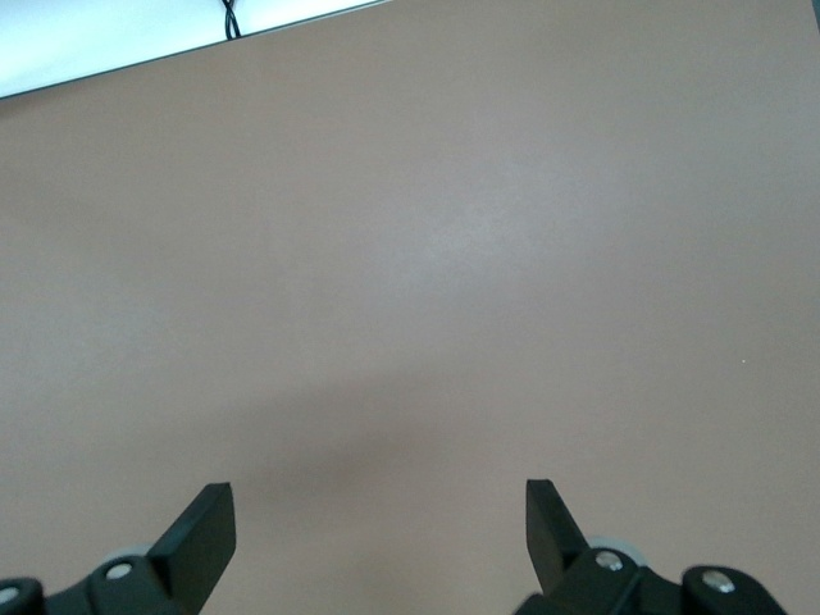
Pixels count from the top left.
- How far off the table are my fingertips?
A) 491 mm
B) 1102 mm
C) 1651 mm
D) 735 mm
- A
